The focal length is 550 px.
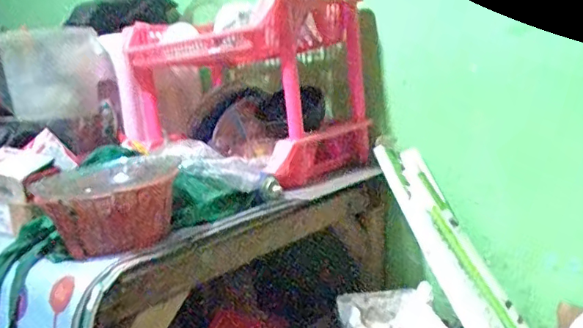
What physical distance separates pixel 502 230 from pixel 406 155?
230mm

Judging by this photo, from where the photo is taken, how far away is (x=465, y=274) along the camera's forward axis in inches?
40.30

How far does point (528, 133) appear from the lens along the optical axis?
1.04 meters

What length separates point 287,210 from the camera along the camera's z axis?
977mm

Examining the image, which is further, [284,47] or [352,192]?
[352,192]

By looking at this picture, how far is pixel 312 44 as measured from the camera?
1138 mm

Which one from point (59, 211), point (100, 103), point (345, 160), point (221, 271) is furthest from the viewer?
point (100, 103)

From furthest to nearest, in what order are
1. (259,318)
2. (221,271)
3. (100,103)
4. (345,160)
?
(100,103)
(345,160)
(259,318)
(221,271)

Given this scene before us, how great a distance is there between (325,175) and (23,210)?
536 mm

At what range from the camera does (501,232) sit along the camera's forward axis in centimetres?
106.7

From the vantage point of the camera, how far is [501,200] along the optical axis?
1.06 m

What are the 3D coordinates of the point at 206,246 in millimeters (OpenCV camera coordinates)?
(-126, 123, 814)

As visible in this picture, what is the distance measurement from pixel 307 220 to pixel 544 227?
1.438ft

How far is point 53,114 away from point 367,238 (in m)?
0.71

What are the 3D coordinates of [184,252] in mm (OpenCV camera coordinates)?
(-152, 125, 777)

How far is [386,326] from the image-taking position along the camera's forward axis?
1073 millimetres

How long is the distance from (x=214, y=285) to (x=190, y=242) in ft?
0.34

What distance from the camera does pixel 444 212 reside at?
105.0 cm

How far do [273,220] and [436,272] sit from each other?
13.23 inches

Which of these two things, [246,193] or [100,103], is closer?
[246,193]

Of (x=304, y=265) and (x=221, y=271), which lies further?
(x=304, y=265)

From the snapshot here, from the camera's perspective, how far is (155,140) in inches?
49.60

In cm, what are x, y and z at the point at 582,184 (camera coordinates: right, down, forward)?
(51.6, 3.6, 98.3)
